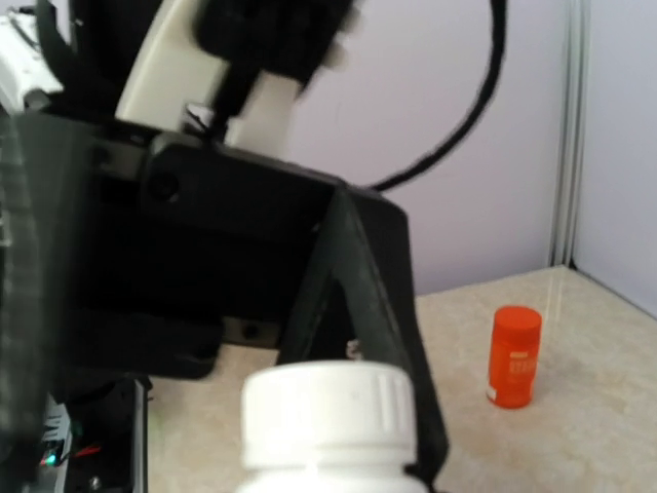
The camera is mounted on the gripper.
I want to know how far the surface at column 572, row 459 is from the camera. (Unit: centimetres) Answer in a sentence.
The distance between the lens and the surface at column 572, row 459 is 47.1 centimetres.
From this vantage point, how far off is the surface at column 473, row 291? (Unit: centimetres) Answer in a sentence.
The surface at column 473, row 291 has a depth from the camera of 81.7 centimetres.
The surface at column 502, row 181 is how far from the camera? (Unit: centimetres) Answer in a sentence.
The surface at column 502, row 181 sits 85.2 centimetres from the camera.
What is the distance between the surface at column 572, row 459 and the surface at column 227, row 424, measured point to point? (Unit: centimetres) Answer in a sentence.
The vector from the surface at column 572, row 459 to the surface at column 227, row 424 has a length of 36.7 centimetres.
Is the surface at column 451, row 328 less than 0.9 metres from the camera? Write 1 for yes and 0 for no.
1
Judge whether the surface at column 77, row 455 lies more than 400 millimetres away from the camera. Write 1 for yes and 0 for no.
1
